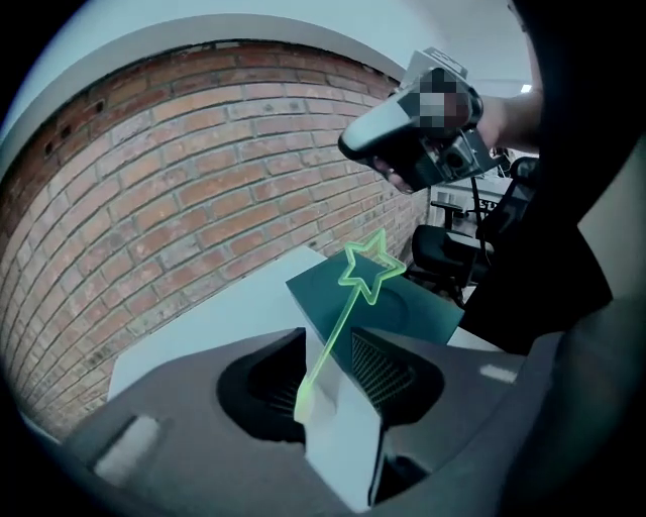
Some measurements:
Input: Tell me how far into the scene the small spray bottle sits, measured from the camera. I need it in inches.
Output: This image doesn't seem to have a small spray bottle in it.
Input: Locate the star stick and estimate the distance from the camera (inches).
Output: (342,316), 8 inches
Input: What's the distance to the spot at (387,215) from the camera position in inches?
Output: It's roughly 32 inches from the lens.
